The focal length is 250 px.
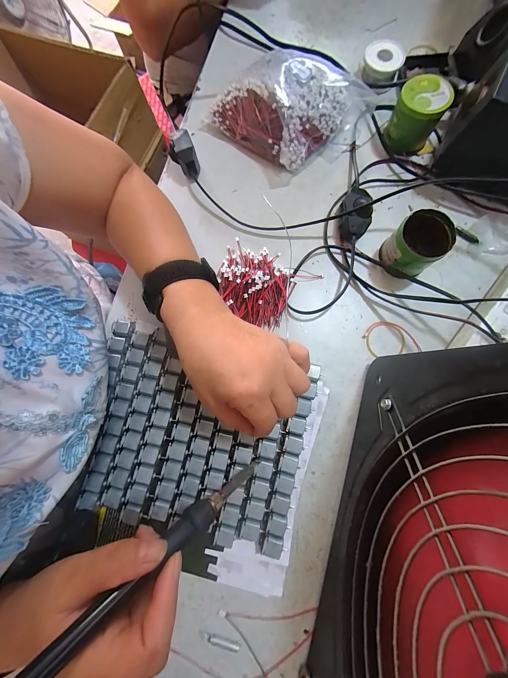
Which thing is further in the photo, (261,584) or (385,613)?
(261,584)

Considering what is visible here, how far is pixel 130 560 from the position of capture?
153 millimetres

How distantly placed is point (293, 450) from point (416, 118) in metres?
0.409

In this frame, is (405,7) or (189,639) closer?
(189,639)

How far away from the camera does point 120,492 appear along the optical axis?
0.262 meters

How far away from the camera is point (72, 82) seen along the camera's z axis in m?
0.456

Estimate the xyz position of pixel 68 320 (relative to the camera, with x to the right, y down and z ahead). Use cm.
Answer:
(-13.6, -1.3, 18.3)

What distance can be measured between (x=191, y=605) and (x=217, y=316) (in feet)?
0.973

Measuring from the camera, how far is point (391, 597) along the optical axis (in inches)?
6.59

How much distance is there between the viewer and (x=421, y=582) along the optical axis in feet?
0.500

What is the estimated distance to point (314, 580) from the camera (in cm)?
25.3

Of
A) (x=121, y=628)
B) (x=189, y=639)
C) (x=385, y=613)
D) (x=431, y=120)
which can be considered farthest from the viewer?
(x=431, y=120)

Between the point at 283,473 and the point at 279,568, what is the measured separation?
0.314 ft

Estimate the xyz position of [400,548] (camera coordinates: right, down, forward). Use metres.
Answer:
(0.102, 0.145, 0.172)

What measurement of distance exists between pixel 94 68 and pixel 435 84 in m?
0.527

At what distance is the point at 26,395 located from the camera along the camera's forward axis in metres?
0.167

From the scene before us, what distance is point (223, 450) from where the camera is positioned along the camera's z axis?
0.263 m

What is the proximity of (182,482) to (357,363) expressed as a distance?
232 mm

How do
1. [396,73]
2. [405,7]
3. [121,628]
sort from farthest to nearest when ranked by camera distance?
[405,7]
[396,73]
[121,628]

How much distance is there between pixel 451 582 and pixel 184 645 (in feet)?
0.886

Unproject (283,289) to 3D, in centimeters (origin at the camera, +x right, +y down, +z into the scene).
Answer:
(3.6, -5.9, 30.0)

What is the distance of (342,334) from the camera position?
0.978 ft

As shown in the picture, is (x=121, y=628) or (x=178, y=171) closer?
(x=121, y=628)
